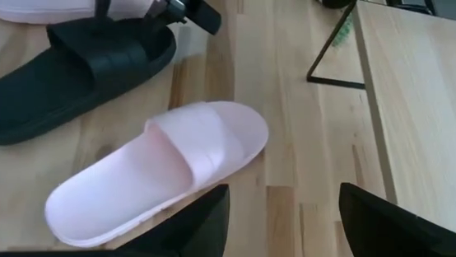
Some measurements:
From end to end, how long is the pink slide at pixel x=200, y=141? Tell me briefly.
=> close to 9.7 inches
